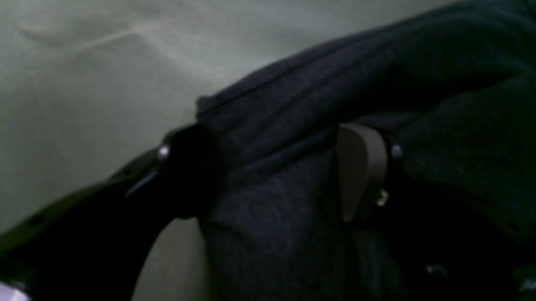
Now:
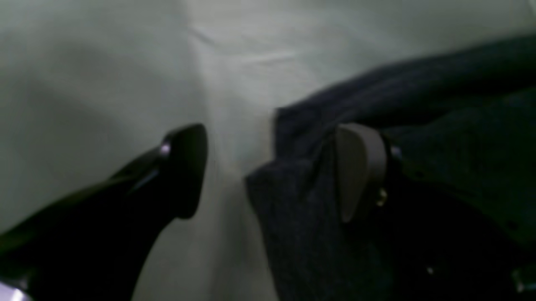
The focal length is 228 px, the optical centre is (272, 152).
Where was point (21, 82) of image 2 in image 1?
out of view
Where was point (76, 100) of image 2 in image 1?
out of view
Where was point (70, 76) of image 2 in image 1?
out of view
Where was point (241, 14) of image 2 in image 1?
out of view
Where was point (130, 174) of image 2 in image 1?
on the gripper
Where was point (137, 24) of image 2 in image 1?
out of view
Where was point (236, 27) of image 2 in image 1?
out of view
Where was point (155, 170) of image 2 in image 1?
on the gripper
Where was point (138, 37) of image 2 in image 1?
out of view
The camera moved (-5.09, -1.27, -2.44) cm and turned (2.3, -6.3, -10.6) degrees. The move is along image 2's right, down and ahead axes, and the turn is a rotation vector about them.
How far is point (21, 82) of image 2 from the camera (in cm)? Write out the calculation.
Same point in image 1: out of view, so can't triangulate
Depth ≈ 18.6 cm
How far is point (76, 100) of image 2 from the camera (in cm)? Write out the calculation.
Same point in image 1: out of view, so can't triangulate
Depth ≈ 17.6 cm
